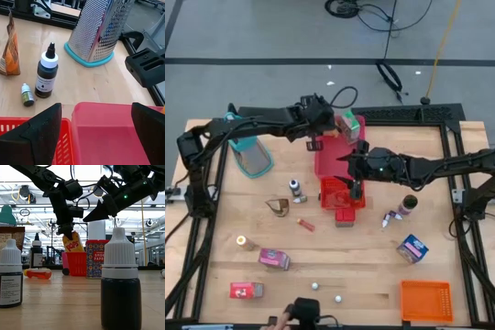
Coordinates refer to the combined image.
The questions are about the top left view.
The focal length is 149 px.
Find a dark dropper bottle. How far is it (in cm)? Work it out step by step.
Pixel: (46, 73)
Opposite edges: (37, 68), (57, 72)
Size in the image = √((57 - 37)² + (72 - 68)²) = 20 px
Real size ≈ 3.4 cm
Distance = focal length · real size / size in the image = 149 · 3.4 / 20 = 25.3 cm
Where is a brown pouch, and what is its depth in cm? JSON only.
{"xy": [9, 50], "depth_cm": 26.4}
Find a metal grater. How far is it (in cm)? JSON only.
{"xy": [100, 31], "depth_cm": 35.1}
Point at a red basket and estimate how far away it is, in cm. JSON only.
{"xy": [3, 128], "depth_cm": 19.9}
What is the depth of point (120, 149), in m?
0.275
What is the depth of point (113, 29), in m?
0.368
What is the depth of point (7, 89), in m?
0.287
